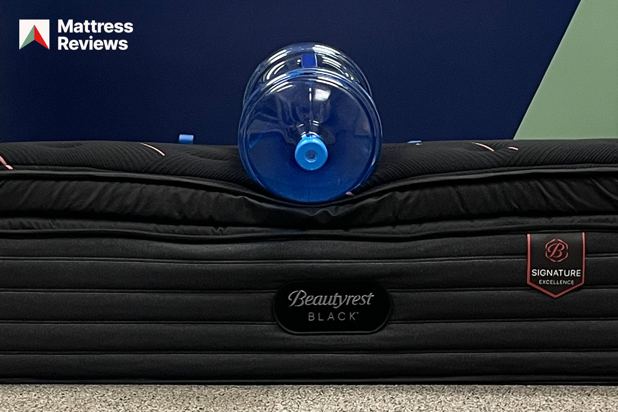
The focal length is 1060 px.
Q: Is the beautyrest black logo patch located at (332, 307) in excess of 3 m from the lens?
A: Nope
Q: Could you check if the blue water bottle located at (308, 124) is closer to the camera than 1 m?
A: Nope
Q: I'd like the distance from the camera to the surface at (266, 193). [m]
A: 1.91 m
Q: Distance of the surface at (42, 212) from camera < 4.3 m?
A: Yep
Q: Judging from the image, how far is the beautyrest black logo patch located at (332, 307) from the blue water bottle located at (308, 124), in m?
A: 0.33 m
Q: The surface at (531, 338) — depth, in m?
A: 1.91 m
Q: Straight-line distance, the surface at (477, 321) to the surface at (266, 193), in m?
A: 0.45 m
